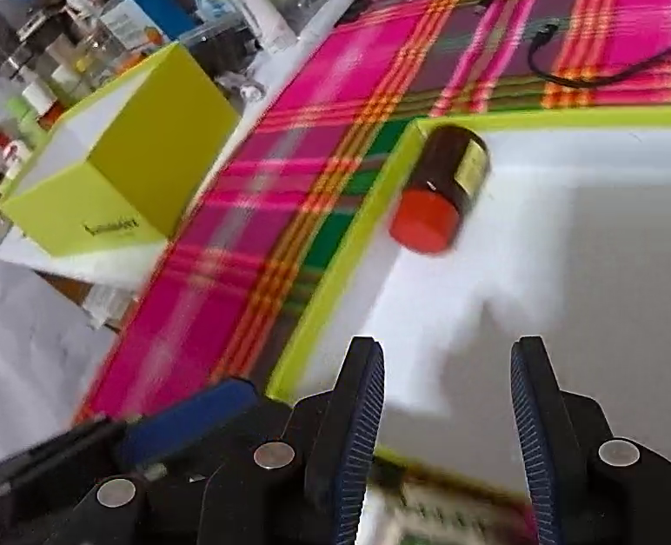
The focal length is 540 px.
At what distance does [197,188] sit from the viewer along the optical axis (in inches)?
17.47

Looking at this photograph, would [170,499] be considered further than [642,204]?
No

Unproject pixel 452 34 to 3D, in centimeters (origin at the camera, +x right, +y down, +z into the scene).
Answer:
(8.3, -17.7, 36.5)

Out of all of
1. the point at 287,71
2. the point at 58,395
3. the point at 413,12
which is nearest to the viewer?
the point at 413,12

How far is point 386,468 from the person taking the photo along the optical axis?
0.17 meters

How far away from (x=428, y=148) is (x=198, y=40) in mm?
400

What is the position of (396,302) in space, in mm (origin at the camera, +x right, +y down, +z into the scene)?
(28, 14, 244)

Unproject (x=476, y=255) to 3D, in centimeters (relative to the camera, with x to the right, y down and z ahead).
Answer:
(6.2, -0.7, 23.2)

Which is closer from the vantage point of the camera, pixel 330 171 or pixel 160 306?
pixel 330 171

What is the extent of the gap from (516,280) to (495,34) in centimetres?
21.0

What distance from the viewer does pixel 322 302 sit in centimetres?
22.6

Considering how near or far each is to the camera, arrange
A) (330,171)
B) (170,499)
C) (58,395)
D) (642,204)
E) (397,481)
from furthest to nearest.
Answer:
(58,395) > (330,171) > (642,204) > (397,481) > (170,499)

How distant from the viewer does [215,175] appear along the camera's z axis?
43.5 centimetres

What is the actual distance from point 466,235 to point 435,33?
0.22 meters

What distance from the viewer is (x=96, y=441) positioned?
0.601ft

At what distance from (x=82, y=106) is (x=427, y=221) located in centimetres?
49.9

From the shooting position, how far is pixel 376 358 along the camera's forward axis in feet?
0.39

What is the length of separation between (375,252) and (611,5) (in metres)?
0.23

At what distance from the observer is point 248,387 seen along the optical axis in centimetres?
20.1

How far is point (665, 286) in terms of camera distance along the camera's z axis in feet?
0.56

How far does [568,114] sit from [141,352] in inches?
11.98

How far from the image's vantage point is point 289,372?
21.4 cm

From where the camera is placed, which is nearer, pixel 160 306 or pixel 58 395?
pixel 160 306
